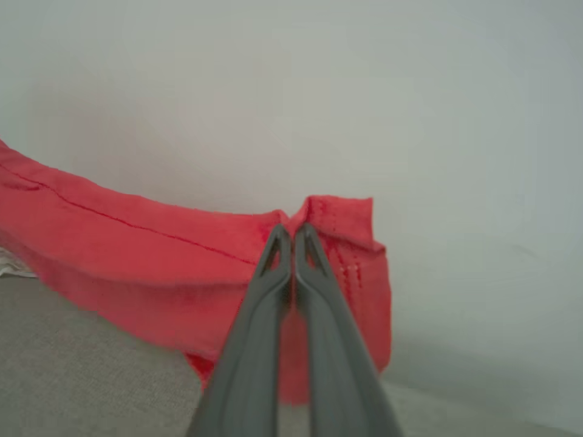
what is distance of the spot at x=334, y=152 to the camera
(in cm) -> Depth: 27.1 cm.
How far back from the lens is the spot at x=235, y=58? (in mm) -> Maybe 249 mm.
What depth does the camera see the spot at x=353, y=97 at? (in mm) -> 243 mm or so.
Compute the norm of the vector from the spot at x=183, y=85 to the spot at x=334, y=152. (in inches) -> About 6.0 in, straight-line.
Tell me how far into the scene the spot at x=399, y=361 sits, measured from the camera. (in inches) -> The spot at x=399, y=361 sits about 15.5 in away.
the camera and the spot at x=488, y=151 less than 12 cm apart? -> no
